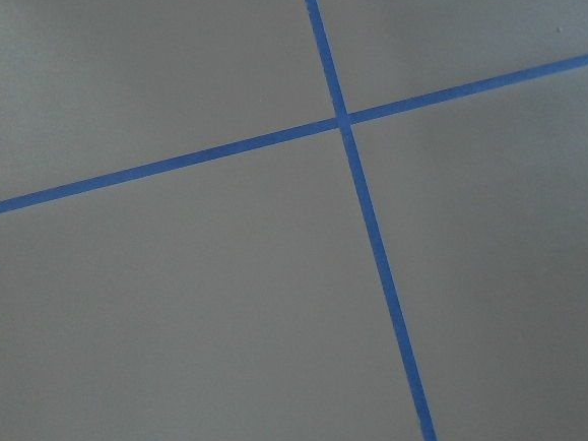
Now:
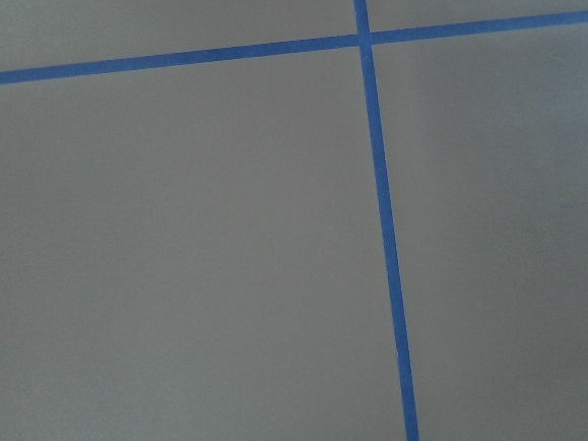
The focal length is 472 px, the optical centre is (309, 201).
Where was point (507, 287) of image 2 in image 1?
[516, 338]
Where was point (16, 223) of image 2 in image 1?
[41, 336]
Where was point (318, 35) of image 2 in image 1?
[300, 123]
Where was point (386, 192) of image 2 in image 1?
[384, 260]
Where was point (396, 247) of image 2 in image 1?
[402, 312]
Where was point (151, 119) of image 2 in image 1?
[156, 222]
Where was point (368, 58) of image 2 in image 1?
[348, 137]
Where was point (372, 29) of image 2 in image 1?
[349, 111]
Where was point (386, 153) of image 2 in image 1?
[379, 224]
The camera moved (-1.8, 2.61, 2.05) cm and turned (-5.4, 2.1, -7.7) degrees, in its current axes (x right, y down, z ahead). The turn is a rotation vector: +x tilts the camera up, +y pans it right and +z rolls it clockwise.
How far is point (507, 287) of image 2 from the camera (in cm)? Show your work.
Match in image 1: (516, 338)
Lens distortion: small
Corrected for the turn = (516, 338) rotated by (5.4, -2.1, 7.7) degrees = (475, 314)
Shift in x = 475 - 507 = -32 px
Pixels from centre = 475 - 309 = 166 px
Depth = (focal length * move right - pixels from centre * move ahead) / shift = (472 * (-1.8) - 166 * 2.05) / (-32) = (-849.6 - 340.3) / (-32) = -1189.9 / (-32) = 37.2 cm
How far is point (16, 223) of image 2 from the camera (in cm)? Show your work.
Match in image 1: (41, 336)
Lens distortion: small
Corrected for the turn = (41, 336) rotated by (5.4, -2.1, 7.7) degrees = (10, 254)
Shift in y = 254 - 223 = 31 px
Pixels from centre = 254 - 201 = 53 px
Depth = (focal length * move down - pixels from centre * move ahead) / shift = (472 * 2.61 - 53 * 2.05) / 31 = (1231.92 - 108.65) / 31 = 1123.27 / 31 = 36.2 cm
